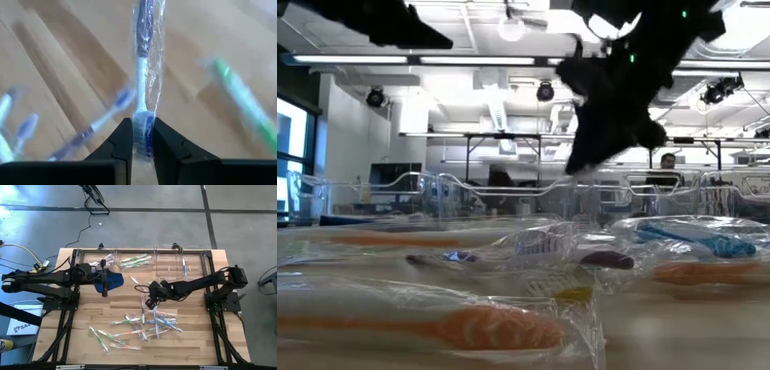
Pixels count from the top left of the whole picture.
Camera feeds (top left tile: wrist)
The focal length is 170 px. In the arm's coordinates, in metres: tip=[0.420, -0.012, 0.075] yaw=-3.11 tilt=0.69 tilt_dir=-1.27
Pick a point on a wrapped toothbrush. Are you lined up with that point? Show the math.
Wrapped toothbrush: at (142, 62)
Spot straight below the gripper: (143, 123)
Gap right in the picture ~ 0.001 m
Gap up in the picture ~ 0.038 m
Picture right, in the arm's axes = (cos(yaw), sin(yaw)) = (cos(-3.11), sin(-3.11)) = (-1.000, -0.032)
Picture up, in the arm's axes = (-sin(yaw), cos(yaw)) = (0.032, -1.000)
Move = gap right * picture right + gap up * picture up = 0.001 * (-1.000, -0.032) + 0.038 * (0.032, -1.000) = (0.000, -0.038) m
New position = tip + move = (0.420, -0.012) + (0.000, -0.038) = (0.420, -0.050) m
Distance to move = sqrt(0.000**2 + (-0.038)**2) = 0.038 m
Lined up (within 0.02 m)? 0.038 >= 0.02, so no
